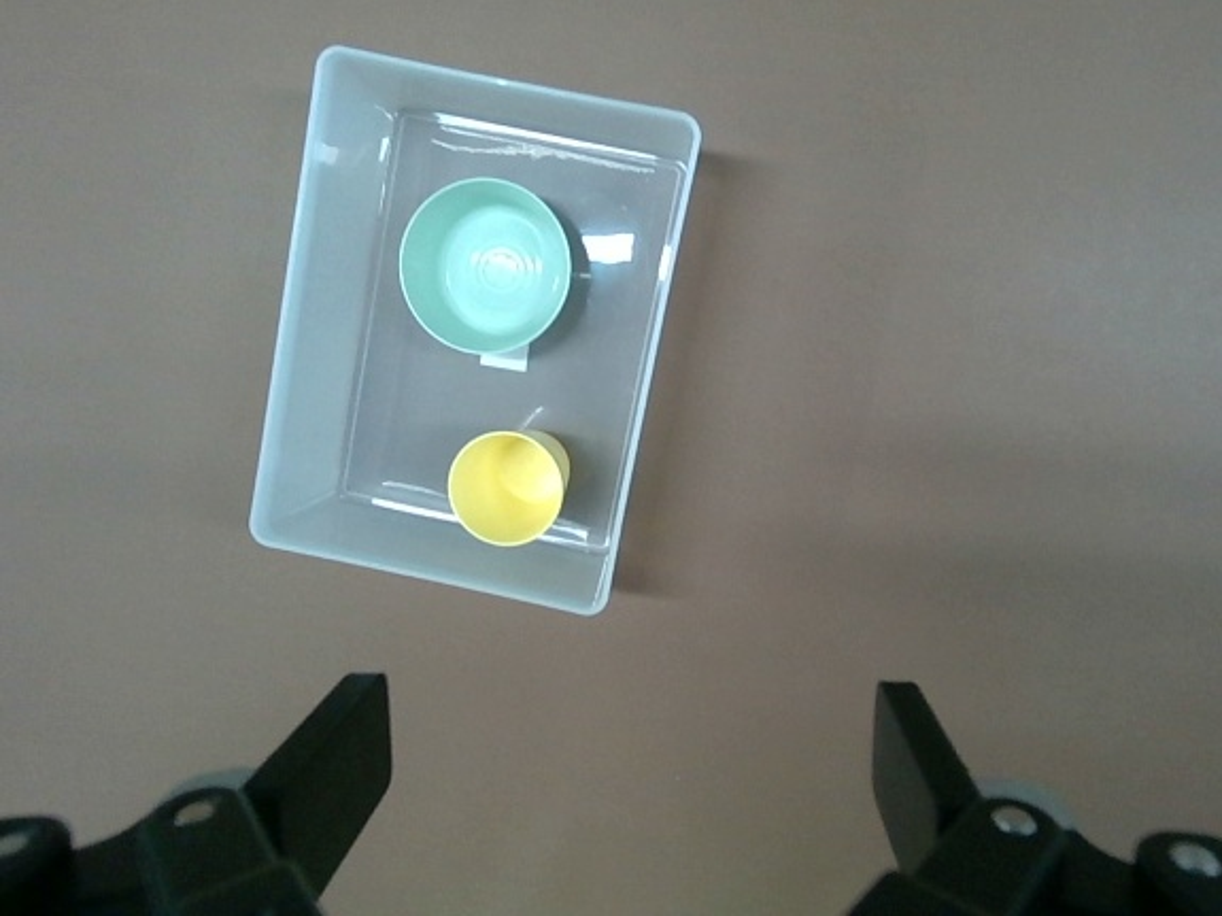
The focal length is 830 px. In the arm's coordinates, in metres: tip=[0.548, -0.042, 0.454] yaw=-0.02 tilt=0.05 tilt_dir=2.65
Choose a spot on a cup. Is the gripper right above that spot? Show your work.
Cup: pixel (506, 479)
Where the gripper would land: (699, 456)
Error right in the picture ≈ -0.133 m
Error up in the picture ≈ -0.007 m
Picture right, in the arm's axes = (cos(yaw), sin(yaw)) = (cos(-0.02), sin(-0.02)) = (1.000, -0.020)
Picture up, in the arm's axes = (-sin(yaw), cos(yaw)) = (0.020, 1.000)
Move = error right · picture right + error up · picture up = -0.133 · (1.000, -0.020) + (-0.007) · (0.020, 1.000) = (-0.133, -0.004) m
Goal = tip + move = (0.548, -0.042) + (-0.133, -0.004) = (0.415, -0.046) m
Distance to move = √((-0.133)² + (-0.004)²) = 0.133 m
Lined up (within 0.02 m)? 0.133 ≥ 0.02, so no
